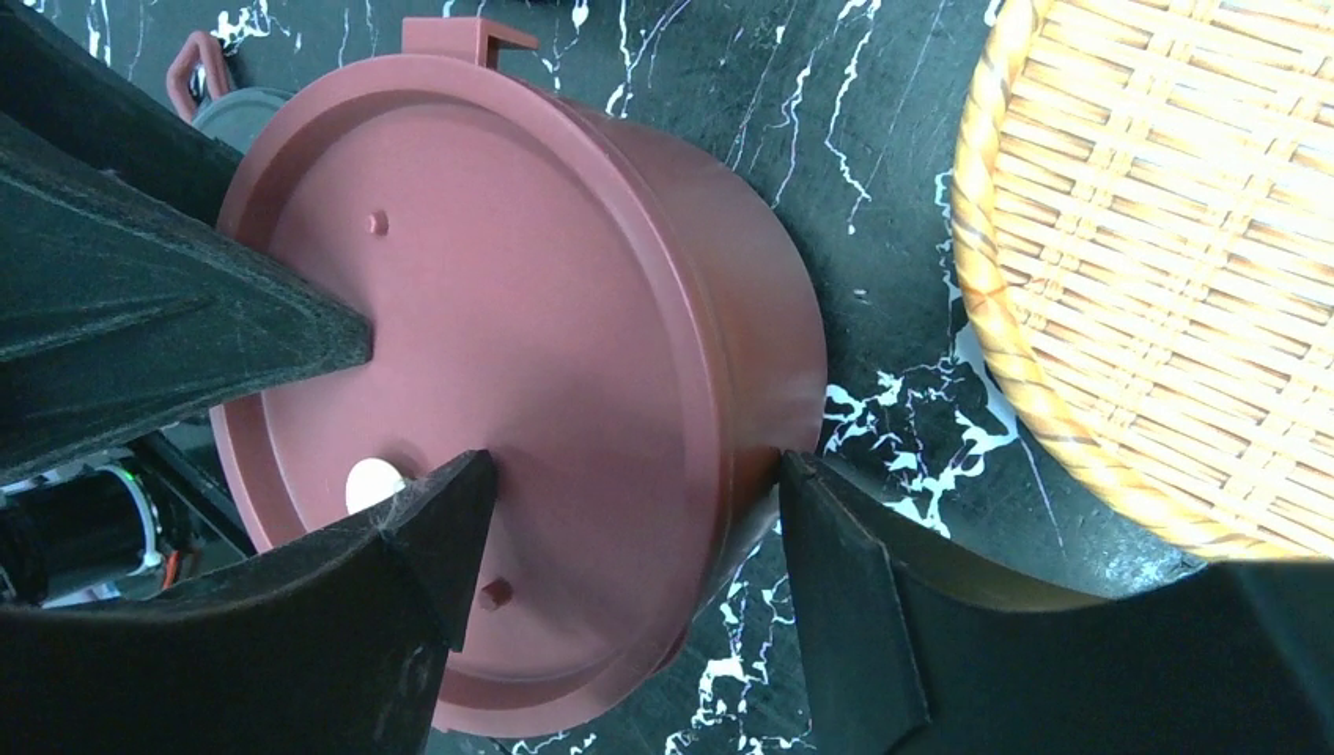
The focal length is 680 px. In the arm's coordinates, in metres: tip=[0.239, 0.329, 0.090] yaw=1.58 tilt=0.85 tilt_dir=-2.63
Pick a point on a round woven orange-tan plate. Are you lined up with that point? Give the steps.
Round woven orange-tan plate: at (1166, 268)
Spot straight below the gripper: (632, 465)
Error right in the picture ≈ 0.101 m
Error up in the picture ≈ 0.042 m
Picture right, in the arm's axes = (cos(yaw), sin(yaw)) = (cos(1.58), sin(1.58)) = (-0.009, 1.000)
Picture up, in the arm's axes = (-sin(yaw), cos(yaw)) = (-1.000, -0.009)
Move = error right × picture right + error up × picture up = 0.101 × (-0.009, 1.000) + 0.042 × (-1.000, -0.009) = (-0.043, 0.101) m
New position = tip + move = (0.239, 0.329) + (-0.043, 0.101) = (0.196, 0.430) m
Distance to move = √((-0.043)² + 0.101²) = 0.110 m
Lined up (within 0.02 m)? 0.110 ≥ 0.02, so no
